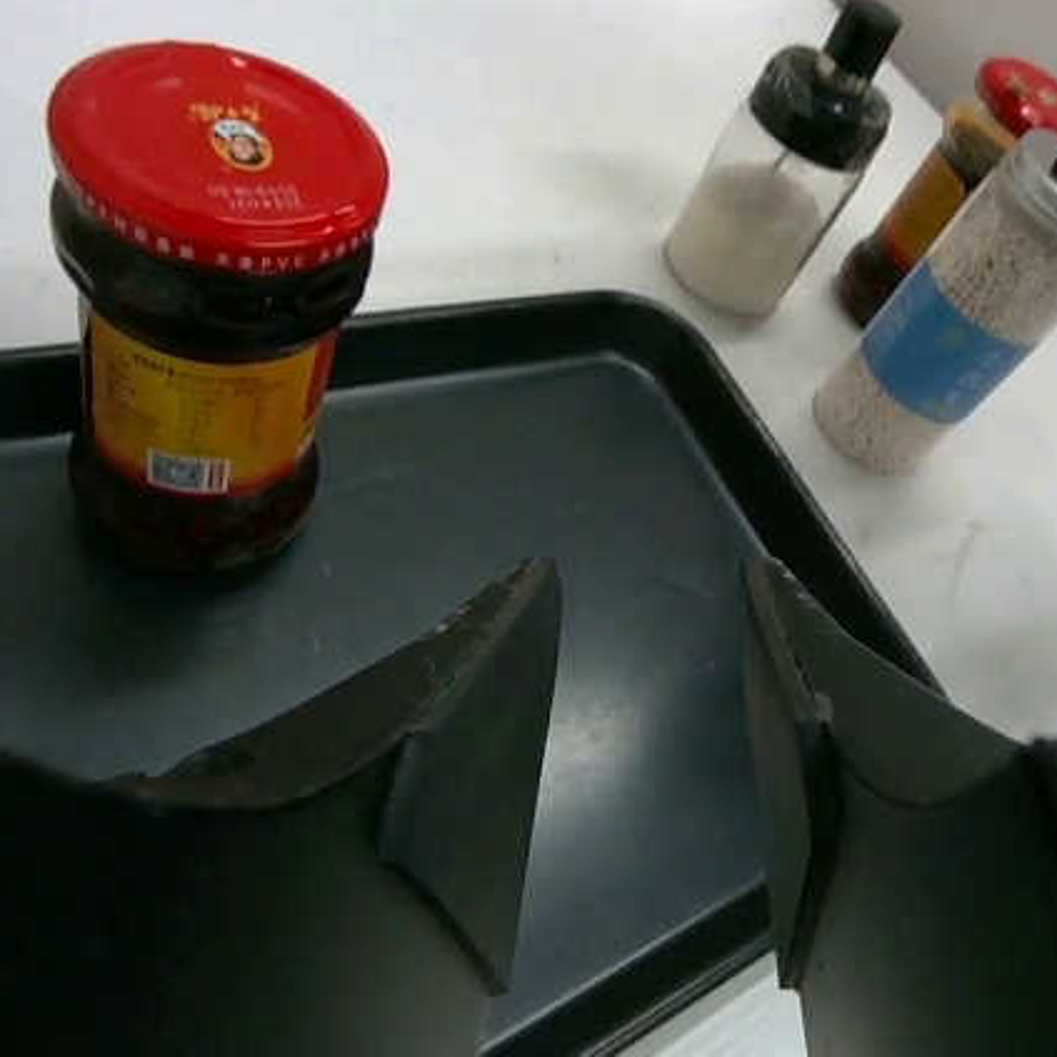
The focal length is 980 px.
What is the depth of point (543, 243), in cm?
44.1
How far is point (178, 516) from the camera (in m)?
0.26
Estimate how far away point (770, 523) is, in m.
0.38
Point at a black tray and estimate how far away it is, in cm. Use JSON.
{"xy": [575, 431], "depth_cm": 38.0}
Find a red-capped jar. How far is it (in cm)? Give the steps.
Location: (221, 188)
Edges: (83, 310), (358, 302)
Size in the image = √((358 - 83)² + (310 - 302)²) = 275 px
Physical size ≈ 5.8 cm
Distance from the camera = focal length · physical size / size in the image = 980 · 5.8 / 275 = 20.7 cm
